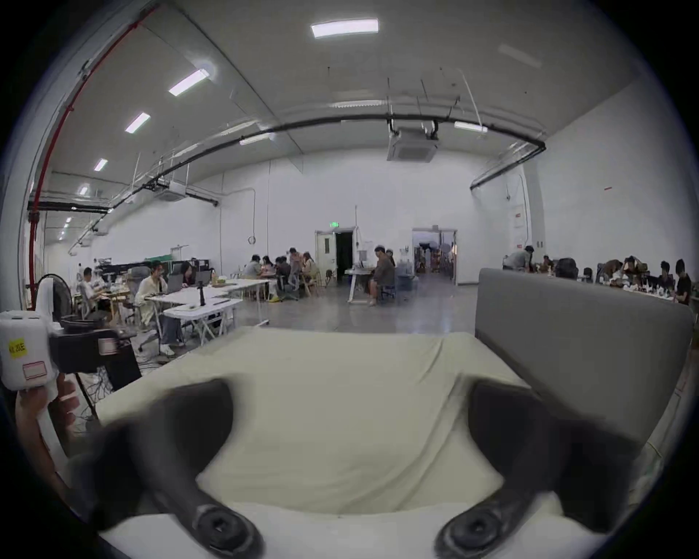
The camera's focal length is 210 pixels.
> Need depth of pixel (403, 269) from the camera. Report lengths in m. Just the number.
6.58
> What is the depth value of pixel (242, 170)? Report lengths in m. Just the number.
7.33
> How far back from the lens is pixel (201, 374)? Report lengths in m. Just the number.
0.85
> Distance from pixel (242, 170) to pixel (346, 130)? Report lengths in m. Just the number.
4.90
> Work out whether pixel (346, 130) or pixel (405, 415) is the more distant one.
pixel (346, 130)
